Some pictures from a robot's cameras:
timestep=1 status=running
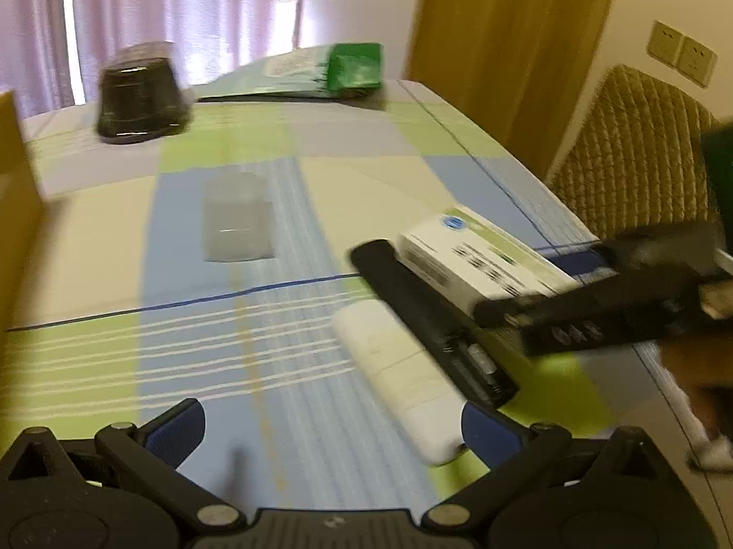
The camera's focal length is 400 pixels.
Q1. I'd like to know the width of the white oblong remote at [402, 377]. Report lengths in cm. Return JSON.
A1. {"answer_cm": 3.9}

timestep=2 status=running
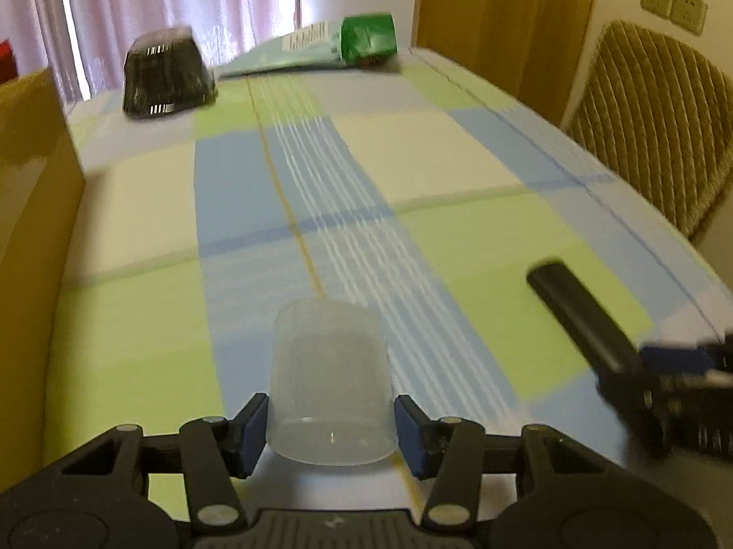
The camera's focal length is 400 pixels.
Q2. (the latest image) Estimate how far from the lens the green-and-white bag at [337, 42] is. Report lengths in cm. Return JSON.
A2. {"answer_cm": 47.1}

